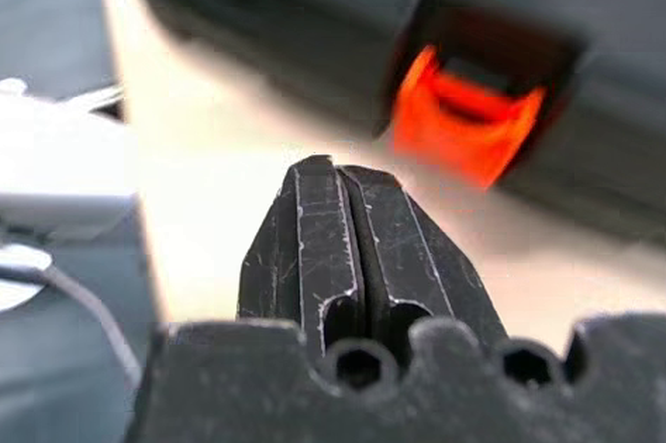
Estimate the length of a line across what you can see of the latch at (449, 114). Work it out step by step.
True size ≈ 3.1 cm
Edges: (396, 95), (524, 142)
Size in pixels = sqrt((524 - 396)^2 + (142 - 95)^2) = 136 px
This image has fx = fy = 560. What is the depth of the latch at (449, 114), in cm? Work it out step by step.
Distance from the camera = focal length * true size / size in pixels = 560 * 3.1 / 136 = 12.8 cm
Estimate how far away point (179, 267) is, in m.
0.168
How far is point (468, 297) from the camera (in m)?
0.065
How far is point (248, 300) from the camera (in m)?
0.064
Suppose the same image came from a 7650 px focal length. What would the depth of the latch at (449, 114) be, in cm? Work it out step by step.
Distance from the camera = focal length * true size / size in pixels = 7650 * 3.1 / 136 = 174.4 cm
